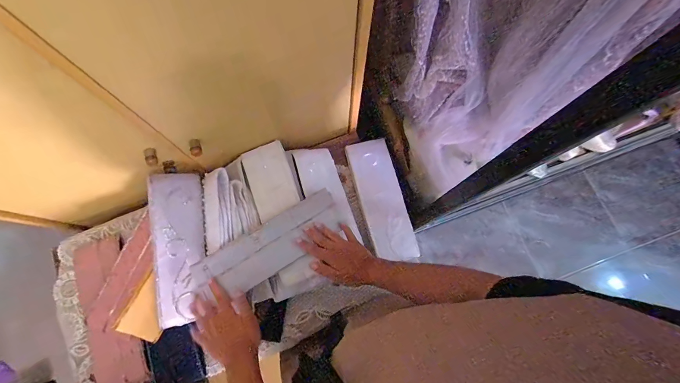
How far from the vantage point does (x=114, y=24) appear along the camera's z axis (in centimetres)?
54.0

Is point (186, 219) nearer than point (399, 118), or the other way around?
point (186, 219)

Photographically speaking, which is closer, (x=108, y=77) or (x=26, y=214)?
(x=108, y=77)

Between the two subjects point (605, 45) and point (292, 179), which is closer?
point (605, 45)

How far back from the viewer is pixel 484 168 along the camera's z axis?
44.3cm

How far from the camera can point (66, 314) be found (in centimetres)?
65.0

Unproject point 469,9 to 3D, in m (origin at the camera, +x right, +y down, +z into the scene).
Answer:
(0.182, -0.256, 0.444)

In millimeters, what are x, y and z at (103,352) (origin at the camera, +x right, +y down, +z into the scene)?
(-467, 317, 596)

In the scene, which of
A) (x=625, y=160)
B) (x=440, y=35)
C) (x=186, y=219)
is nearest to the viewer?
(x=625, y=160)

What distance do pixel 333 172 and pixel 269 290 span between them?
0.942ft

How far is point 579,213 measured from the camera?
1.162 ft

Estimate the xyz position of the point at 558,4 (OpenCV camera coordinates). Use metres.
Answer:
(0.257, -0.219, 0.373)

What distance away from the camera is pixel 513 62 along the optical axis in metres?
0.487

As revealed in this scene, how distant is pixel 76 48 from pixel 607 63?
0.767 m

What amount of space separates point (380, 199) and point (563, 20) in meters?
0.421

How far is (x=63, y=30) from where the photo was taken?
0.481 m

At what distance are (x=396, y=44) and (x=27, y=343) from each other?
1246 millimetres

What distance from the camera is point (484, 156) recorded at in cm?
66.1

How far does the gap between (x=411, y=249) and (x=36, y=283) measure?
1111mm

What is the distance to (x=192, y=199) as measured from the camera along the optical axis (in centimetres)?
62.8

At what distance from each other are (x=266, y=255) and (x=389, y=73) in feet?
1.463

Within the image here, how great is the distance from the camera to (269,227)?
0.602 meters

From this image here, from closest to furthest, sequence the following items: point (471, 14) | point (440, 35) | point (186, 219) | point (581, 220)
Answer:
1. point (581, 220)
2. point (471, 14)
3. point (440, 35)
4. point (186, 219)
